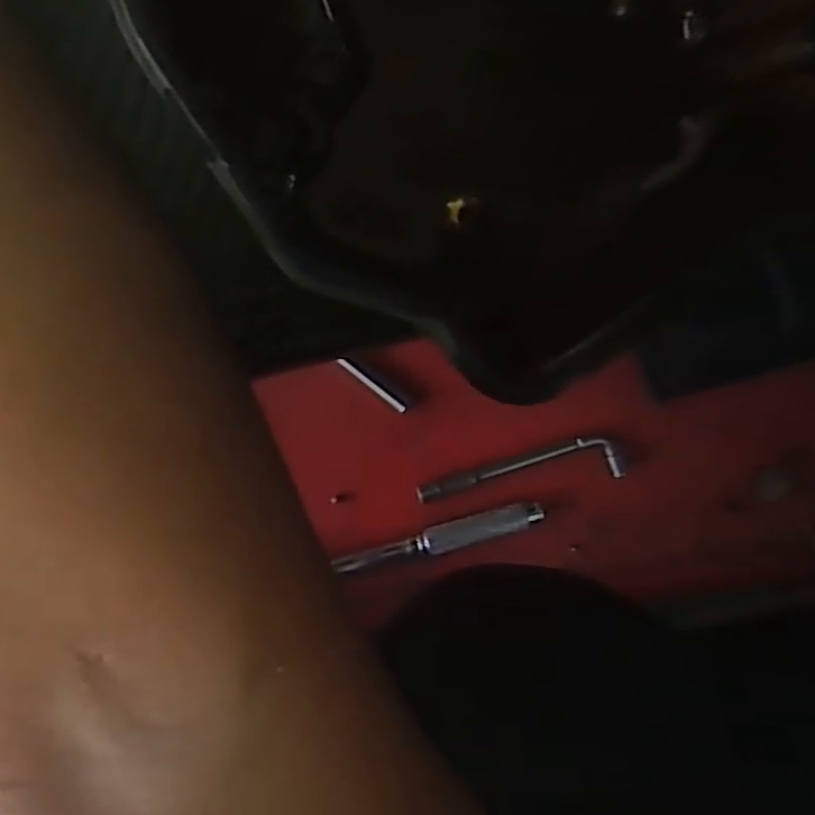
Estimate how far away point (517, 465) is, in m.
0.439
